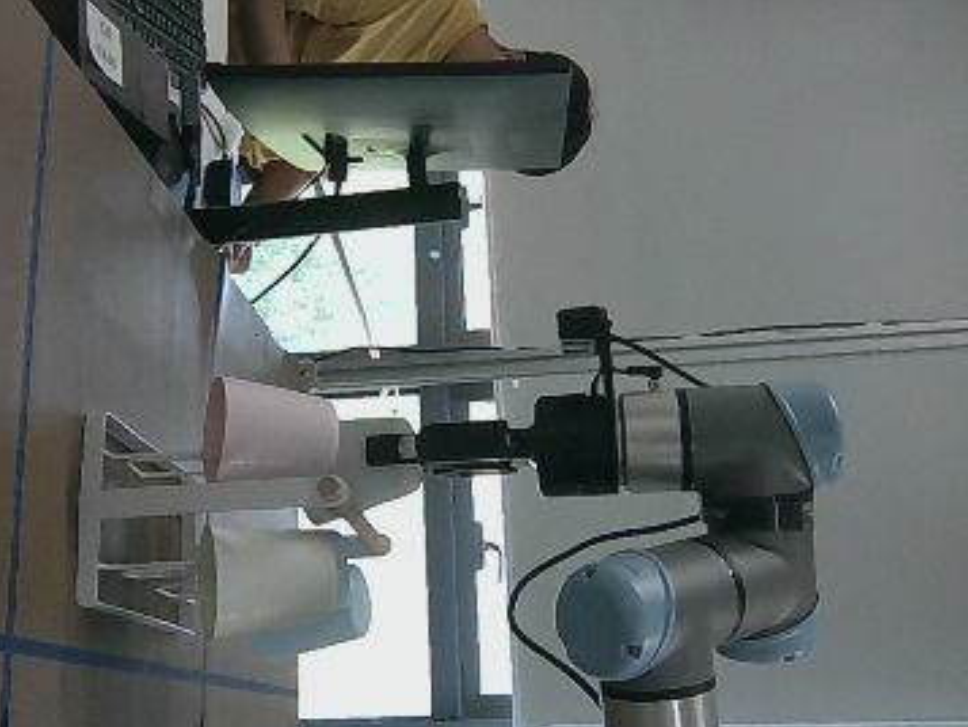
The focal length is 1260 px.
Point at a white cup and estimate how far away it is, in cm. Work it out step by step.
Location: (264, 429)
Edge pixels: (204, 428), (337, 428)
Size in the image = 337 - 204 = 133 px
Real size: about 9.1 cm
Distance from the camera = focal length * real size / size in the image = 1260 * 9.1 / 133 = 86.2 cm
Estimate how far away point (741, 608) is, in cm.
82.7
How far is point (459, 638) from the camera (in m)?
2.809
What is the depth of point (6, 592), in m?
0.717
